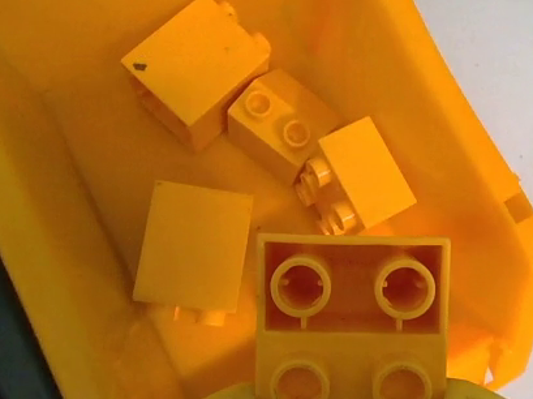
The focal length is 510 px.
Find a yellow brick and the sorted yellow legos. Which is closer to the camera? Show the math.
Yellow brick: at (351, 361), depth ≈ 8.1 cm
Sorted yellow legos: at (194, 244), depth ≈ 16.2 cm
Comparison: 8.1 < 16.2
Closer: yellow brick
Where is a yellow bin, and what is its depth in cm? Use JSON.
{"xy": [459, 133], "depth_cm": 13.8}
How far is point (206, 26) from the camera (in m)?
0.173
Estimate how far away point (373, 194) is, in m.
0.161
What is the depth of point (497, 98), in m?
0.230
